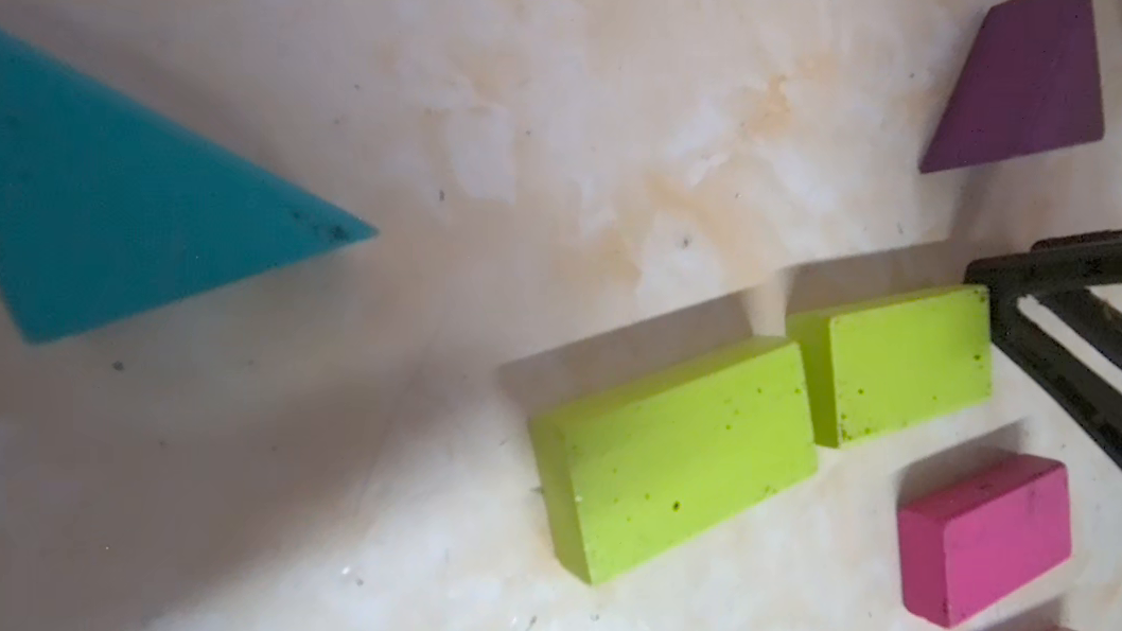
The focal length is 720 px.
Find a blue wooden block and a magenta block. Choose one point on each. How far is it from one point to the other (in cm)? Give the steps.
Blue wooden block: pixel (117, 214), depth ≈ 8.2 cm
Magenta block: pixel (987, 532), depth ≈ 19.5 cm
Difference across the image ≈ 16.9 cm
Depth difference = 19.5 - 8.2 = 11.3 cm
Total distance = √(difference across the image² + depth difference²) = √(16.9² + 11.3²) = 20.3 cm
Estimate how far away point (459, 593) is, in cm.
13.5
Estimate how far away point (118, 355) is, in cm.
10.6
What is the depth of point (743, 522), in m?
0.170
